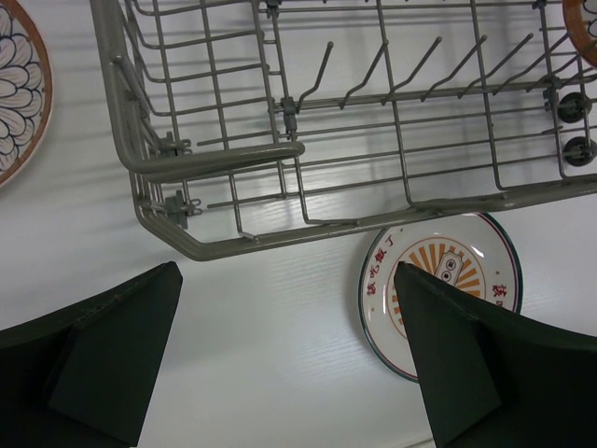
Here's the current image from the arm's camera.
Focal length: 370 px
In camera coordinates, the point at (342, 186) has a depth of 38 centimeters.
The depth of the point at (318, 303) is 38 centimeters.
The z-distance from the camera to the point at (395, 106) is 38 centimeters.
